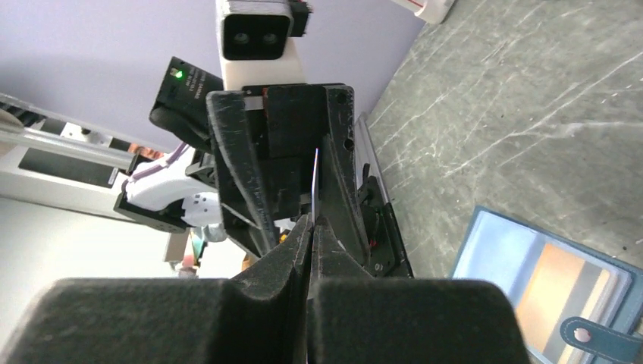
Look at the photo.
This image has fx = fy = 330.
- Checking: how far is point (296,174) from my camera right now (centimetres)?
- About 24.6 centimetres.
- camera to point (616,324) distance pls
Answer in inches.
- Around 9.2 inches.
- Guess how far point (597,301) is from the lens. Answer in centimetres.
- About 24.2 centimetres.
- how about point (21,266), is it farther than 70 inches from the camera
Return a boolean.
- true
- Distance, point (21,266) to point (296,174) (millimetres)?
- 3687 millimetres
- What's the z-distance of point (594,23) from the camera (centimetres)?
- 31.2 centimetres from the camera.
